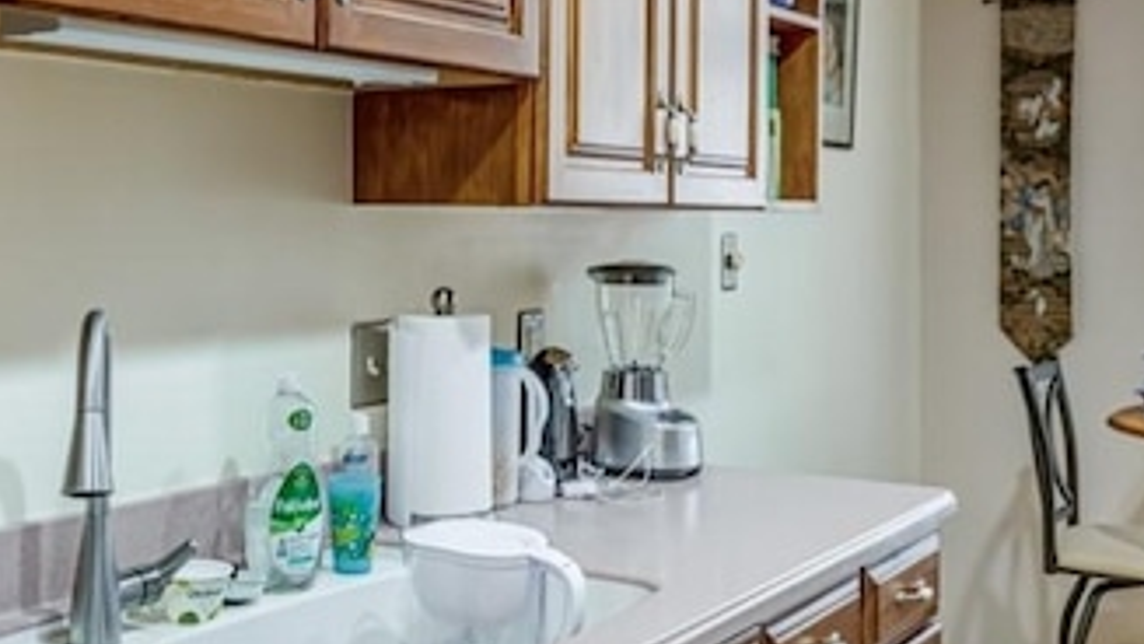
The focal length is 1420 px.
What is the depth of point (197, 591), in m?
1.642
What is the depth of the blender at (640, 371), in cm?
241.2
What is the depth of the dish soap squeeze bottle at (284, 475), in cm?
179.2
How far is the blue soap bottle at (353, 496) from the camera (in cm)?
188.9
